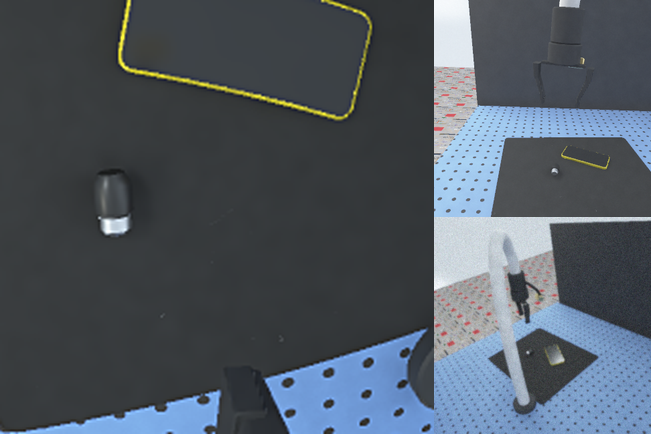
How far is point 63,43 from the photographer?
10.07 inches

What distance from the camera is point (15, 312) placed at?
0.308 meters

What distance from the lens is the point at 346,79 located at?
276mm

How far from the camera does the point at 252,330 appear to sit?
335mm

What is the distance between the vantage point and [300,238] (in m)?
0.316

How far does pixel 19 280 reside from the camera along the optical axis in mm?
300

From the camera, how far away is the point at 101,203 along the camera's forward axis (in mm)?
268

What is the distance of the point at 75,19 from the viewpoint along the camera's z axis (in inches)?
9.93
